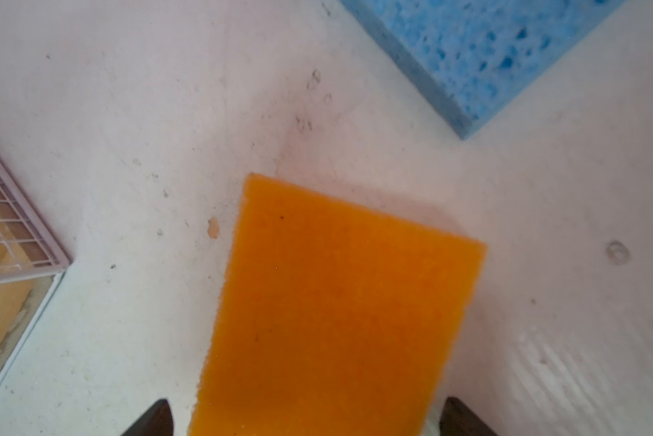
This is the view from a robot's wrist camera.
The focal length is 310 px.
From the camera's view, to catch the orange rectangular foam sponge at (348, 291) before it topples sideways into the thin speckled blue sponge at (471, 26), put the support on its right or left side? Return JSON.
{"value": "right"}
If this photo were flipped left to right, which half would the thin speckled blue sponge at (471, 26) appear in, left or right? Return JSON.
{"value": "left"}
